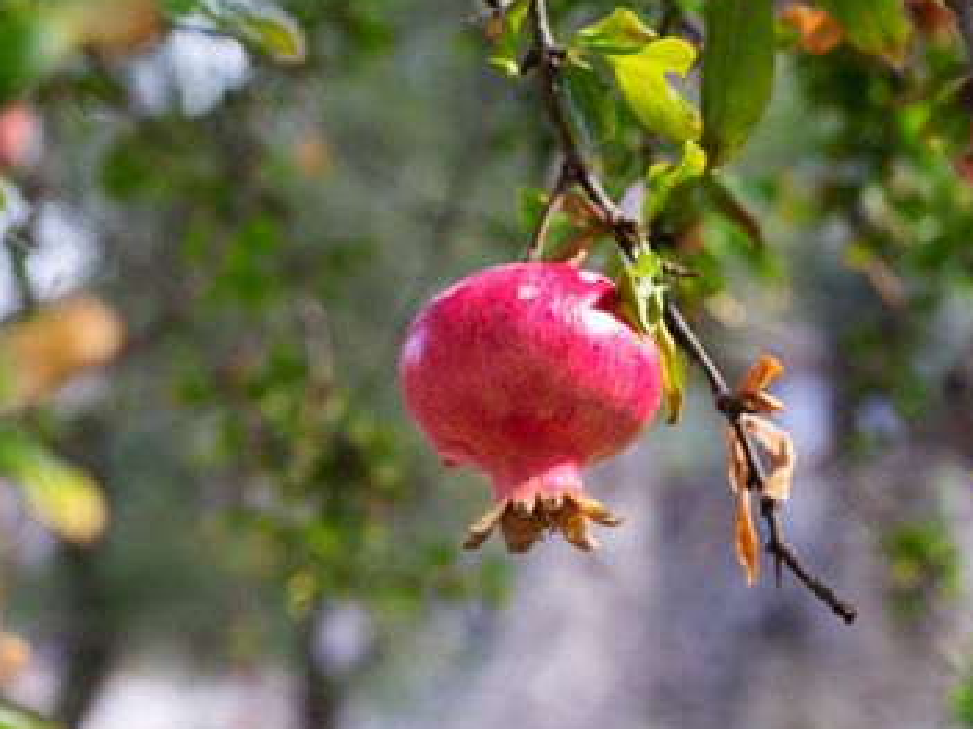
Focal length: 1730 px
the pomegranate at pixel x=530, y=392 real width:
8.0 centimeters
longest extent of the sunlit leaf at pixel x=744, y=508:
5.0 centimeters
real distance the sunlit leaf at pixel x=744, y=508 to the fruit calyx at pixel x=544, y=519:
7.3 centimeters
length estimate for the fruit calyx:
5.0 centimeters
